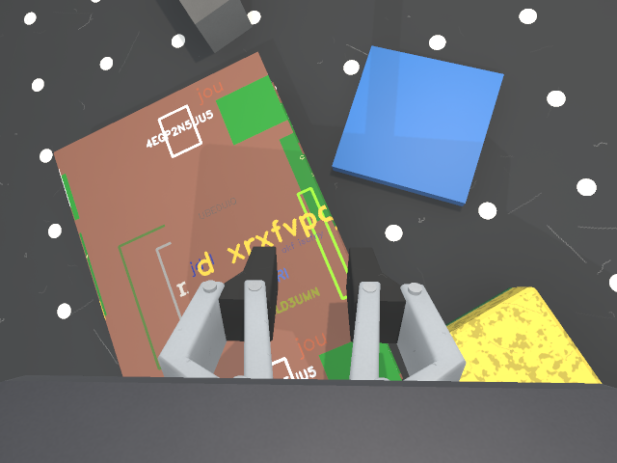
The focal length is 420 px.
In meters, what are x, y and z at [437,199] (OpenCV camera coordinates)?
(0.073, -0.018, 0.237)

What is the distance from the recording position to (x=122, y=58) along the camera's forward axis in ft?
0.929

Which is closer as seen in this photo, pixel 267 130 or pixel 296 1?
pixel 267 130

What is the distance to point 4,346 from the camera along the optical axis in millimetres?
268

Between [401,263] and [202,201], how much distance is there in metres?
0.114

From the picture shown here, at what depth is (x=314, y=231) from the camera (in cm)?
21.0

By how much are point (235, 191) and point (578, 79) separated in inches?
7.87

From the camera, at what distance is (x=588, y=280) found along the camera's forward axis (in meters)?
0.220

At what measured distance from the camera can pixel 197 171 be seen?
22.5 centimetres

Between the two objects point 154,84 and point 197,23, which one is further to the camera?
point 154,84

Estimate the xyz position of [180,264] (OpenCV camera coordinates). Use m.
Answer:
(-0.067, 0.017, 0.219)

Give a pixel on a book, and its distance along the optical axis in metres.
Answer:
(203, 221), 0.220 metres

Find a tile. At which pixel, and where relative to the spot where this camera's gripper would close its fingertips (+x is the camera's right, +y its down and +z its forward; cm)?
(417,124), offset (6.0, -7.5, 7.0)

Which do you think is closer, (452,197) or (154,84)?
(452,197)

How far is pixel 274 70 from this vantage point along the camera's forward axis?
10.41 inches

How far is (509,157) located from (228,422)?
212 mm

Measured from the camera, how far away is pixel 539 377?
0.189 m

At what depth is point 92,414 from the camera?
8.8cm

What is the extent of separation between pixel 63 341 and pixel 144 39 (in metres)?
0.203
